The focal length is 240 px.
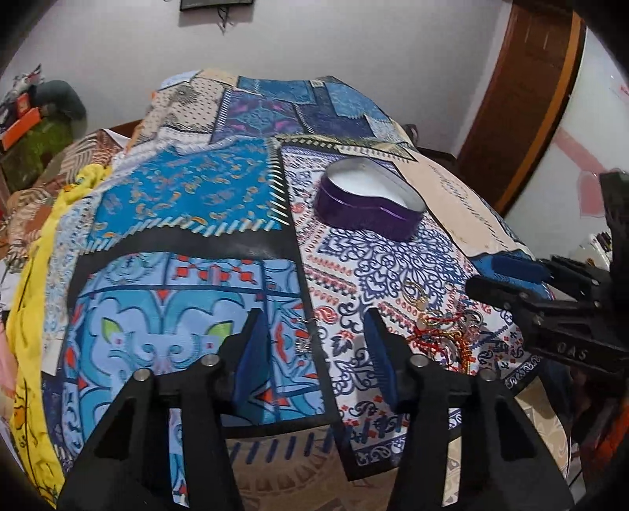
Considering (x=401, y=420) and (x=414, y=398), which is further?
(x=401, y=420)

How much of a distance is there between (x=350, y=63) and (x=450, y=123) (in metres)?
1.078

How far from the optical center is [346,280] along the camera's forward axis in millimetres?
170

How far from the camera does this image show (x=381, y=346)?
89 mm

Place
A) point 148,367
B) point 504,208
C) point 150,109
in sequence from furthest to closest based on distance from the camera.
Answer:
point 504,208, point 150,109, point 148,367

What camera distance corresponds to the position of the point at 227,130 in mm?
429

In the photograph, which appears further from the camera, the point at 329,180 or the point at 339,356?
the point at 329,180

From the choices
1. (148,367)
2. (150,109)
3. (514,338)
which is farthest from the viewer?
(150,109)

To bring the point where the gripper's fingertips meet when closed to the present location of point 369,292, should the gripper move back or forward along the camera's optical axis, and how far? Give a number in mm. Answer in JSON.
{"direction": "forward", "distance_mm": 31}

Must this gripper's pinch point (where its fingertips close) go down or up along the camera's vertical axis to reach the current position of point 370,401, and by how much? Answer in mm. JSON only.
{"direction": "down", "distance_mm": 48}

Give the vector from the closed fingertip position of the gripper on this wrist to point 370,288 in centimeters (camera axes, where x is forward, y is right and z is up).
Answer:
(3.4, 3.8, 1.0)

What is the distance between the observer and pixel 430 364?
0.071 meters

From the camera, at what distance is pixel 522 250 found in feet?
0.887

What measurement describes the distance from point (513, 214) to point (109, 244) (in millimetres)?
1452

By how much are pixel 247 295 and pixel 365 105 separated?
75.2cm

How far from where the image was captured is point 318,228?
0.205 m

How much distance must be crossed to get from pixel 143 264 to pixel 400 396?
16.4cm

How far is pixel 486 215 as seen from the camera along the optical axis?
29.9 centimetres

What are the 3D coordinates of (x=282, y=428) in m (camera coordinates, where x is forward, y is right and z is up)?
(0.102, -0.018, -0.092)

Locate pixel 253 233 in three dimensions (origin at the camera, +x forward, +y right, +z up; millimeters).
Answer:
(185, -49, 16)

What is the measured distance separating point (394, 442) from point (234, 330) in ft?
0.358

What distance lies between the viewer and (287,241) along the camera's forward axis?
7.50 inches

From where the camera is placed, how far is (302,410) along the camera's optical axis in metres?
0.110

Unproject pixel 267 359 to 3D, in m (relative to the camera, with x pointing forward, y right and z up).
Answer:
(0.129, -0.028, -0.062)

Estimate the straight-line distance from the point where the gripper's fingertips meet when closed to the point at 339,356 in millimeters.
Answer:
32

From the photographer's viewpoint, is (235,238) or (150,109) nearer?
(235,238)

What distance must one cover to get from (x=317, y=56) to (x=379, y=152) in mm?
1248
